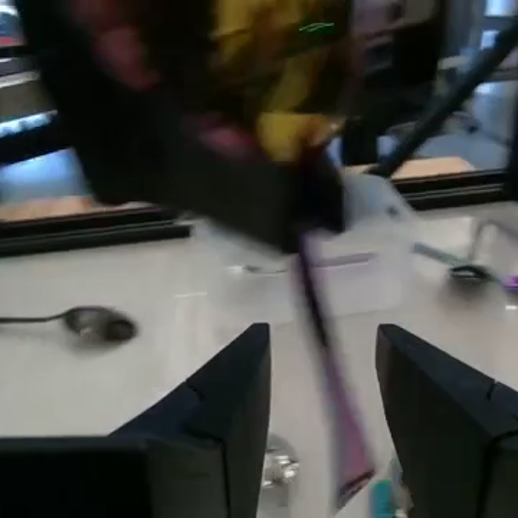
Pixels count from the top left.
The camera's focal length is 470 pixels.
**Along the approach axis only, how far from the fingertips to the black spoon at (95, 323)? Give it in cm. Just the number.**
29.2

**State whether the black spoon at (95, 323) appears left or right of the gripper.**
left

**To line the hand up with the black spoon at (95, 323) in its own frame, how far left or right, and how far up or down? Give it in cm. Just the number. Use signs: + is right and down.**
[-18.4, 14.5]

